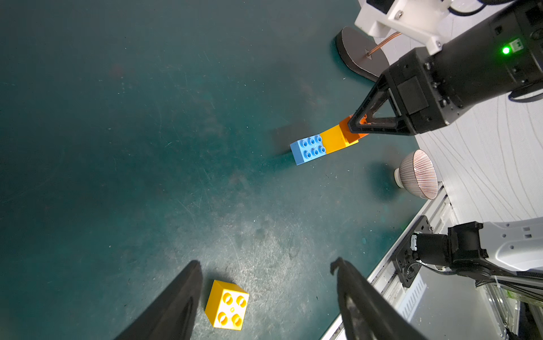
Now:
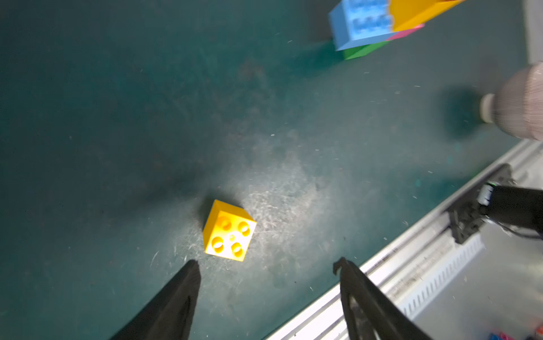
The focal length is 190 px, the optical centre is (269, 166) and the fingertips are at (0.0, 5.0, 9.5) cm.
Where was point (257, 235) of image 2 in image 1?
[248, 306]
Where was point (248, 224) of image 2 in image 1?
[243, 297]
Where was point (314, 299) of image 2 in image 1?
out of view
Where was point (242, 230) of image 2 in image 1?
[240, 302]
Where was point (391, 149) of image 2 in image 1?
[340, 217]
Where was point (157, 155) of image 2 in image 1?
[172, 250]
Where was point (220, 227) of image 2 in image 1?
[224, 302]
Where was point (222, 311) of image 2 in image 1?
out of view
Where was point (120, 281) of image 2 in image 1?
out of view
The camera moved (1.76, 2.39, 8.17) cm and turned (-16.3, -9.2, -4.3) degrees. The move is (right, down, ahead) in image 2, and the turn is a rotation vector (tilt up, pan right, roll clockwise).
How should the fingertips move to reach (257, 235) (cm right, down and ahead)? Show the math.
Match in image 1: (248, 306)
Lens distortion: small
With the camera's turn undone = (248, 306) rotated by (16.3, 9.2, 4.3) degrees = (273, 234)
Disparity in x = 273 - 257 = 16 px
Pixels from centre = 273 - 269 = 4 px
Depth = (focal length * move right - pixels from centre * move ahead) / disparity = (190 * 1.76 - 4 * 8.17) / 16 = (334.4 - 32.68) / 16 = 301.72 / 16 = 18.9 cm
Right of the camera: about -1.2 cm
Down from the camera: about 6.4 cm
From the fingertips = (right, down, depth) - fingertips = (-1.2, 6.4, 18.9) - (0.0, 5.0, 9.5) = (-1.2, 1.4, 9.4) cm
Would the fingertips close on that exact spot? no
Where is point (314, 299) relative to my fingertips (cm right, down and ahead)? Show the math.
Match in image 1: out of view, so can't triangulate
Estimated depth: about 22.7 cm
Right of the camera: about 5.4 cm
Down from the camera: about 14.9 cm
From the fingertips = (right, down, depth) - fingertips = (5.4, 14.9, 22.7) - (0.0, 5.0, 9.5) = (5.4, 9.9, 13.2) cm
Would the fingertips close on that exact spot? no
